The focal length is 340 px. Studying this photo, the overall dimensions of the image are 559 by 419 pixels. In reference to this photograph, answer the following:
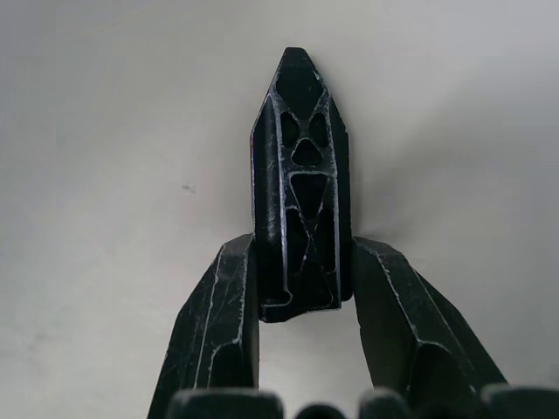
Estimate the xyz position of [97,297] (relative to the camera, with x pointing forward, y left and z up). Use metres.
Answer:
(0.102, 0.054, -0.026)

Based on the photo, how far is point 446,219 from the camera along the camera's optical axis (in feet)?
0.318

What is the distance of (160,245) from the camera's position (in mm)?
101

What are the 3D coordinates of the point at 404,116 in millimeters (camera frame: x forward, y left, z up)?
(98, -37, 27)

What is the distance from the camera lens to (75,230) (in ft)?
0.336

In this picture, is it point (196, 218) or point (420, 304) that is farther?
point (196, 218)

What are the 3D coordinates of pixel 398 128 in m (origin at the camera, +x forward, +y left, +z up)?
(0.097, -0.035, 0.024)

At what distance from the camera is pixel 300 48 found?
0.306ft

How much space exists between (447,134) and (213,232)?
0.074 m

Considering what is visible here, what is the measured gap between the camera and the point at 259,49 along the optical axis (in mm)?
99

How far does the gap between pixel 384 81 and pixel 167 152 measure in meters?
0.067

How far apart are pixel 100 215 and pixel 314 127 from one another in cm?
6.8

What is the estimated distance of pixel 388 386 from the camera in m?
0.069

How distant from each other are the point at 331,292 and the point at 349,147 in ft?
0.134

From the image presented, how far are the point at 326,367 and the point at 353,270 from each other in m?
0.027

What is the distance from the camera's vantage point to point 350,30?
9.9 centimetres

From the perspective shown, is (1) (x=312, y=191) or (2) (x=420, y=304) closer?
(2) (x=420, y=304)

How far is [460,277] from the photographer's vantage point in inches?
3.78

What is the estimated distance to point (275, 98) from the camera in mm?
87

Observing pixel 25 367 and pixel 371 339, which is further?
pixel 25 367

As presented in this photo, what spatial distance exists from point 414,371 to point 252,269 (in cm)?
4.0
